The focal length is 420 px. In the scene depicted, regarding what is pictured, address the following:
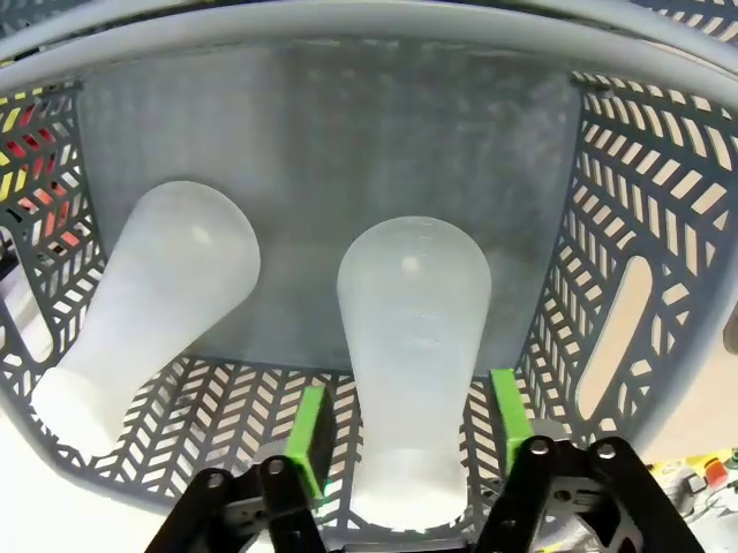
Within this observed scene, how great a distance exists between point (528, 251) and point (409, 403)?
0.402 ft

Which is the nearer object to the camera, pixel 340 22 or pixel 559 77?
pixel 340 22

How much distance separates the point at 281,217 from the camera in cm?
22.3

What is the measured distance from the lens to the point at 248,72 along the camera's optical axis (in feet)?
0.595

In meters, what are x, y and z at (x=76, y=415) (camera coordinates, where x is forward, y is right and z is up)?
(0.120, -0.106, -0.048)

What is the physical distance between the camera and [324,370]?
285mm

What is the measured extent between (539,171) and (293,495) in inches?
7.27

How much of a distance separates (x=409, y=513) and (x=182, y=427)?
0.173 m

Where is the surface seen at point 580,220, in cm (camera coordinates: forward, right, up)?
(18.9, 10.4, 3.1)

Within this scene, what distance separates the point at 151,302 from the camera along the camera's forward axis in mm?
166

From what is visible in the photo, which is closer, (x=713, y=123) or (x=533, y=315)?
(x=713, y=123)

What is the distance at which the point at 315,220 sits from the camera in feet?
0.732

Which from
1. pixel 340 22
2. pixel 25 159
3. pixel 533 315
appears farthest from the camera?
pixel 533 315

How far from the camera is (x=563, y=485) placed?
91mm

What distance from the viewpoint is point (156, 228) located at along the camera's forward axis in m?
0.183

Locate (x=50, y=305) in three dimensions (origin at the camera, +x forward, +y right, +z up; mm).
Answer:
(197, -190, -14)

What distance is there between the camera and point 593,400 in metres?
0.295

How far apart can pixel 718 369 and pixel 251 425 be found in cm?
37.8

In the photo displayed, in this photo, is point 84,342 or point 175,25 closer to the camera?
point 175,25

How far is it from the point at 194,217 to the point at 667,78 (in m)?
0.202

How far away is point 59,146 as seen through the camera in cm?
18.8

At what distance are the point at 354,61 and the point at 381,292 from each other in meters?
0.108

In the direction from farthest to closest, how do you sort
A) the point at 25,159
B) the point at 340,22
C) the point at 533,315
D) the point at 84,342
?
1. the point at 533,315
2. the point at 25,159
3. the point at 84,342
4. the point at 340,22
